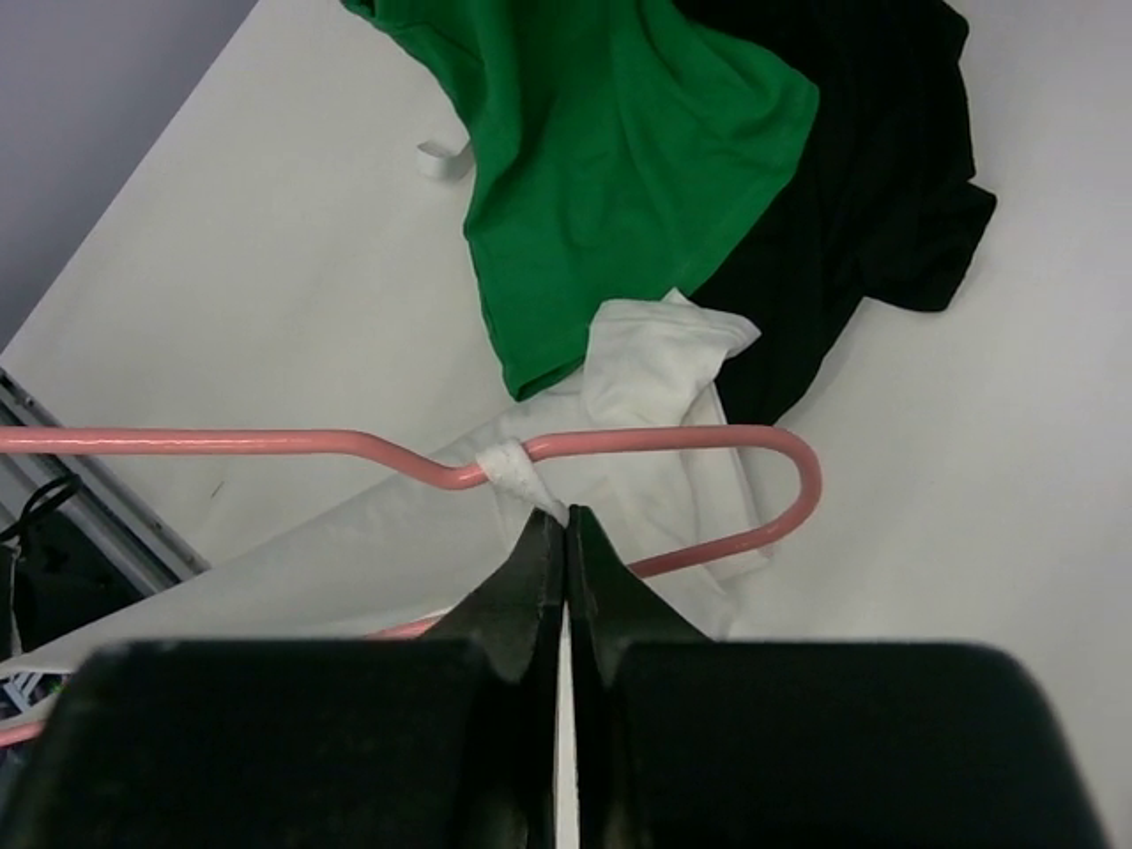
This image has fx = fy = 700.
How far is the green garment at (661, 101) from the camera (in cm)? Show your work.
Physical size ≈ 19.0 cm
Endpoints: (475, 181), (773, 54)
Apparent size = √((773 − 475)² + (181 − 54)²) = 324 px
Distance from the camera = focal length × physical size ÷ apparent size = 700 × 19.0 ÷ 324 = 41.0 cm
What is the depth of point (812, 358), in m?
0.372
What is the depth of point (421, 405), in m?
0.458
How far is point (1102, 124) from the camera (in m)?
0.383
